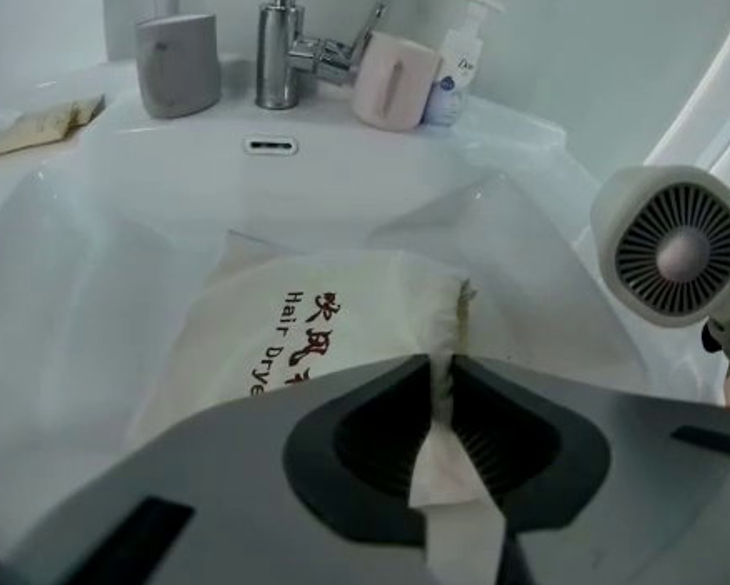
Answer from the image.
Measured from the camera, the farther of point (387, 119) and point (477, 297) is point (477, 297).
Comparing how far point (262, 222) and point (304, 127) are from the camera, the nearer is point (304, 127).
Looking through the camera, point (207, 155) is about 23.1 cm away.
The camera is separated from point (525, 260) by 26.0 cm.
